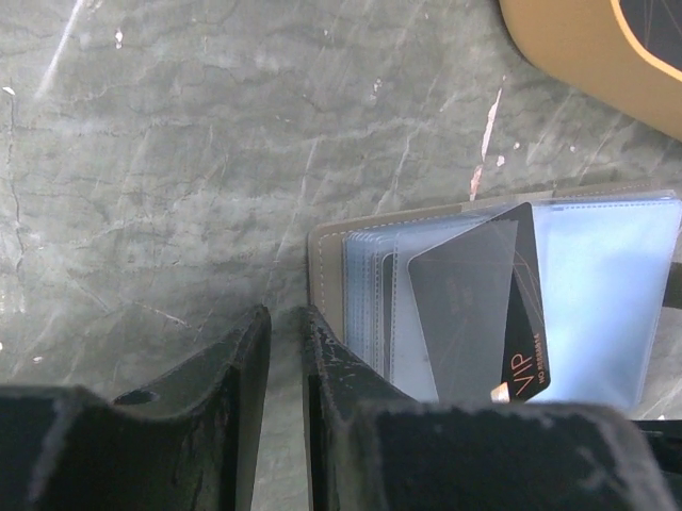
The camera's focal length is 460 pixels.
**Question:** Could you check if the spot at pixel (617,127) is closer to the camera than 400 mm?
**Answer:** Yes.

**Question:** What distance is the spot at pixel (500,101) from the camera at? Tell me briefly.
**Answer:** Looks like 170 mm.

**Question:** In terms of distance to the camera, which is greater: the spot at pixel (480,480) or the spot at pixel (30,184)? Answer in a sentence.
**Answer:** That's the spot at pixel (30,184).

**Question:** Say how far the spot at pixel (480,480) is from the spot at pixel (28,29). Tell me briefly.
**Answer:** Approximately 132 mm.

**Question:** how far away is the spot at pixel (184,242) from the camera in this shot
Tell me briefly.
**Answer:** Maybe 134 mm.

